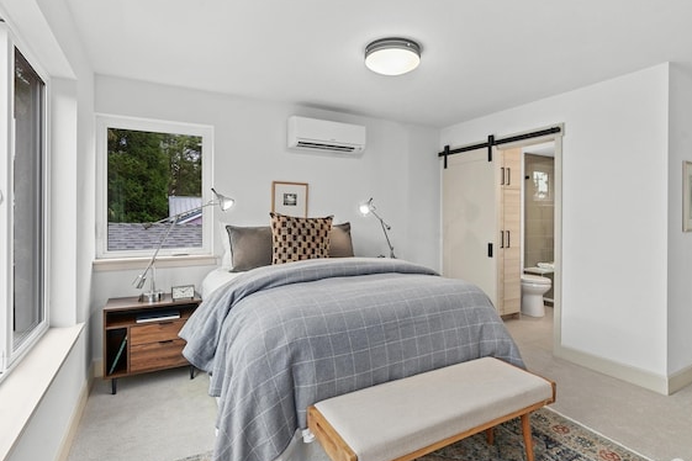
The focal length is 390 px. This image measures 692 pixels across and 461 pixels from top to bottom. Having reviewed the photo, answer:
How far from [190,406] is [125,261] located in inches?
49.9

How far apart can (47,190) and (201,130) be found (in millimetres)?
1489

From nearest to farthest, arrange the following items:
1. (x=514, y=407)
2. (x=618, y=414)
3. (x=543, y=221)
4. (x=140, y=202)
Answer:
(x=514, y=407) → (x=618, y=414) → (x=140, y=202) → (x=543, y=221)

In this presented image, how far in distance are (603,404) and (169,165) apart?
3.70 m

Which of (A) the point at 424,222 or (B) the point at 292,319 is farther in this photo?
(A) the point at 424,222

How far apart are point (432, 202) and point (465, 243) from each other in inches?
25.1

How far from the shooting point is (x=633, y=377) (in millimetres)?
2757

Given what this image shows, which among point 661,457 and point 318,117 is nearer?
point 661,457

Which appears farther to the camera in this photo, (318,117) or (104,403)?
(318,117)

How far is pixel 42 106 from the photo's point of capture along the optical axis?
220cm

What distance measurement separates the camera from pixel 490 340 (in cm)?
211

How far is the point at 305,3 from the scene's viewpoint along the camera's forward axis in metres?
2.00

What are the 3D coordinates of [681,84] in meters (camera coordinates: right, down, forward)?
(2.40, -1.04, 2.66)

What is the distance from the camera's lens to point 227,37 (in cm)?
242

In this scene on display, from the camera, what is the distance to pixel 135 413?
246cm

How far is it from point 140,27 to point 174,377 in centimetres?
238

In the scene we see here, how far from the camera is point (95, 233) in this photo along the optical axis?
3.16 metres

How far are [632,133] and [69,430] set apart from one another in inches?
158

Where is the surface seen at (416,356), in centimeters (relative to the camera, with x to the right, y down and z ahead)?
(35, 62, 190)

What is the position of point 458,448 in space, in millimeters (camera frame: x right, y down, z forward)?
(589, 1135, 2019)

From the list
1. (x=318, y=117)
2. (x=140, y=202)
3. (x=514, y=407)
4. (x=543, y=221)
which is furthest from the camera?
(x=543, y=221)

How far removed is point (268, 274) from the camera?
222 cm

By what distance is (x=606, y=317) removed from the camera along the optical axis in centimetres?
296
